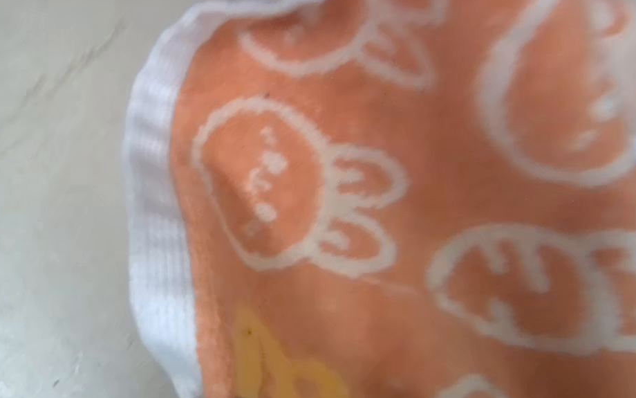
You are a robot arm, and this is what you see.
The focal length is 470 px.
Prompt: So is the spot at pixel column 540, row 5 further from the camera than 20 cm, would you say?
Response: no

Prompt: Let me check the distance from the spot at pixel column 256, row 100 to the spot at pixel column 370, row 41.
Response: 3.6 cm

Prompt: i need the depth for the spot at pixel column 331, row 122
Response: 14.2 cm

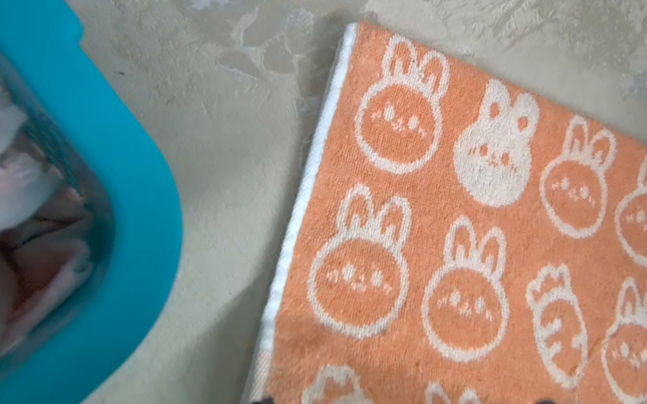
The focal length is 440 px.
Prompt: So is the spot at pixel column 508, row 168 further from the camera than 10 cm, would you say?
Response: yes

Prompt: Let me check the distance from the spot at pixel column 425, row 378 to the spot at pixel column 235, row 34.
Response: 18.5 cm

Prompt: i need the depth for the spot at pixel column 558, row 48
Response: 26.0 cm

